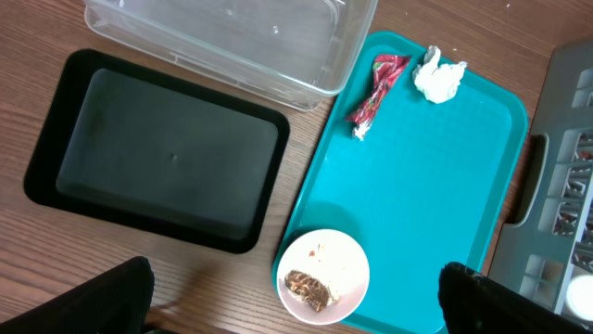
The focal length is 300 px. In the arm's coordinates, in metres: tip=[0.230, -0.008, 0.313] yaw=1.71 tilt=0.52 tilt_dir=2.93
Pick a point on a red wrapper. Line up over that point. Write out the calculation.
Red wrapper: at (390, 64)
Spot straight below the gripper: (250, 199)
Gap right in the image ≈ 0.190 m
Gap up in the image ≈ 0.190 m
Image right, in the arm's axes = (cos(yaw), sin(yaw)) = (cos(1.71), sin(1.71)) = (-0.139, 0.990)
Image up, in the arm's axes = (-sin(yaw), cos(yaw)) = (-0.990, -0.139)
Move = gap right · image right + gap up · image up = 0.190 · (-0.139, 0.990) + 0.190 · (-0.990, -0.139) = (-0.215, 0.162) m
New position = tip + move = (0.230, -0.008) + (-0.215, 0.162) = (0.015, 0.154) m
Length of the move = √((-0.215)² + 0.162²) = 0.269 m
Already lined up (within 0.02 m)? 0.269 ≥ 0.02, so no
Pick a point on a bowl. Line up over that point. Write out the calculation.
Bowl: at (324, 254)
Spot straight below the gripper: (250, 199)
Gap right in the image ≈ 0.101 m
Gap up in the image ≈ -0.075 m
Image right, in the arm's axes = (cos(yaw), sin(yaw)) = (cos(1.71), sin(1.71)) = (-0.139, 0.990)
Image up, in the arm's axes = (-sin(yaw), cos(yaw)) = (-0.990, -0.139)
Move = gap right · image right + gap up · image up = 0.101 · (-0.139, 0.990) + (-0.075) · (-0.990, -0.139) = (0.060, 0.110) m
New position = tip + move = (0.230, -0.008) + (0.060, 0.110) = (0.290, 0.102) m
Length of the move = √(0.060² + 0.110²) = 0.125 m
Already lined up (within 0.02 m)? 0.125 ≥ 0.02, so no
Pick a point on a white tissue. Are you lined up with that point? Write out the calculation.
White tissue: at (437, 79)
Spot straight below the gripper: (250, 199)
Gap right in the image ≈ 0.258 m
Gap up in the image ≈ 0.172 m
Image right, in the arm's axes = (cos(yaw), sin(yaw)) = (cos(1.71), sin(1.71)) = (-0.139, 0.990)
Image up, in the arm's axes = (-sin(yaw), cos(yaw)) = (-0.990, -0.139)
Move = gap right · image right + gap up · image up = 0.258 · (-0.139, 0.990) + 0.172 · (-0.990, -0.139) = (-0.206, 0.232) m
New position = tip + move = (0.230, -0.008) + (-0.206, 0.232) = (0.024, 0.224) m
Length of the move = √((-0.206)² + 0.232²) = 0.310 m
Lined up (within 0.02 m)? 0.310 ≥ 0.02, so no
